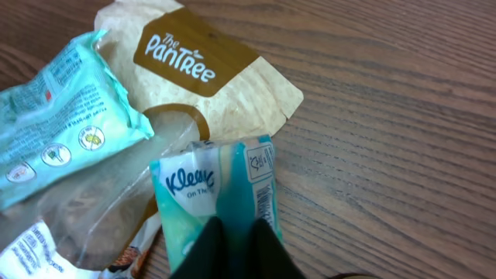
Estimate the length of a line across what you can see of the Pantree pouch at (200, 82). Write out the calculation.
Physical size ≈ 15.0 cm
Opposite edges: (96, 16), (276, 131)
Size in pixels = √((276 - 96)² + (131 - 16)²) = 214 px
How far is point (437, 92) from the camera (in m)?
0.18
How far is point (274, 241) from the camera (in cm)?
7.3
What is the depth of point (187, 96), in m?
0.14
